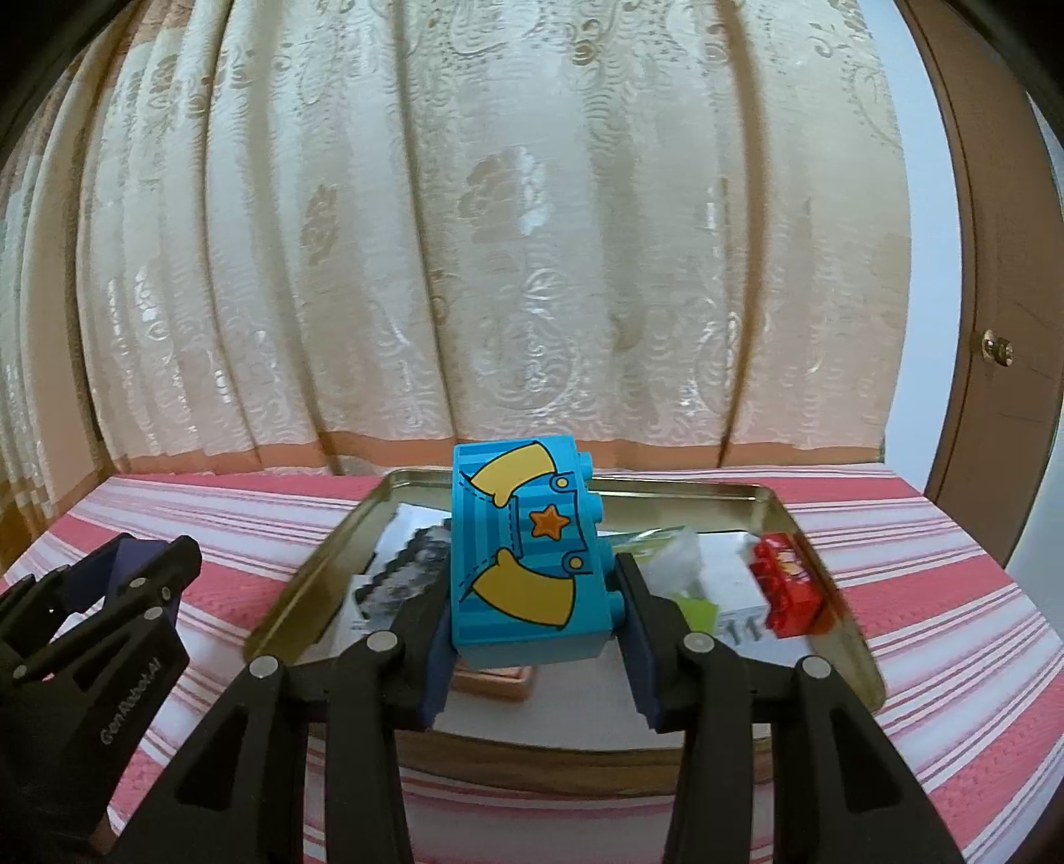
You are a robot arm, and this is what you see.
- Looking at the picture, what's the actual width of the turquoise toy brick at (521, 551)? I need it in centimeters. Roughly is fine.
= 4
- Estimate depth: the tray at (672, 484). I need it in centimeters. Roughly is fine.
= 28
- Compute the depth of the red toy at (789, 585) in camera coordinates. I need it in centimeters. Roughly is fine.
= 19
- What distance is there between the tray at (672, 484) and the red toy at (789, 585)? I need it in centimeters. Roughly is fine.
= 12
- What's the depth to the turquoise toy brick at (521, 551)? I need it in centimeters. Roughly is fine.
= 10
